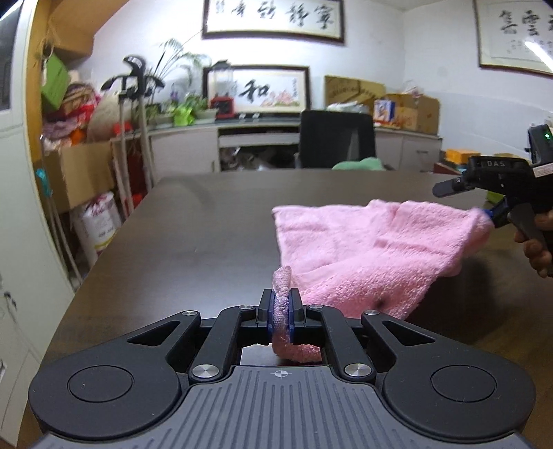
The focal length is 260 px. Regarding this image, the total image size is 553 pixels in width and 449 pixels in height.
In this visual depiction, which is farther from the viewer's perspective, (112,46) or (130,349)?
(112,46)

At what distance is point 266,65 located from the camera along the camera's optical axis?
5.766 ft

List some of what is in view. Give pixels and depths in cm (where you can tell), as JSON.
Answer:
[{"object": "dark desk", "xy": [207, 235], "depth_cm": 31.7}, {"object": "pink towel", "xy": [373, 249]}]

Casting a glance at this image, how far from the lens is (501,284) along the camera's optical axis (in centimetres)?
21.9

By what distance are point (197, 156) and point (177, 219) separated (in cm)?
122.1

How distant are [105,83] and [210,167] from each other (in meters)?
0.821

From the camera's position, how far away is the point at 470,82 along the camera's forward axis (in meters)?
1.222

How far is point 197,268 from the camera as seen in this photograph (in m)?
0.255

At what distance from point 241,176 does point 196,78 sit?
5.438 ft

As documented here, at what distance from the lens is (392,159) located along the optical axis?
167.5 centimetres

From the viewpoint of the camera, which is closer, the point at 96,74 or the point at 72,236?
the point at 72,236

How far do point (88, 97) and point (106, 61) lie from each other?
1.264ft

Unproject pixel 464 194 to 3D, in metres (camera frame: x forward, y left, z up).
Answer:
(0.519, -0.452, 0.096)

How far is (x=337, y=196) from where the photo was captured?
45.3 cm

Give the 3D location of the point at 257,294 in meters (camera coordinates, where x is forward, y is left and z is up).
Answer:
(0.223, 0.022, -0.054)

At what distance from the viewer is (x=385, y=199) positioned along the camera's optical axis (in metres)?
0.447

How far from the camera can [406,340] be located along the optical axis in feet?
0.253

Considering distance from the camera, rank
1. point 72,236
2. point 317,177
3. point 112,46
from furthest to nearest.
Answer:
point 112,46, point 72,236, point 317,177
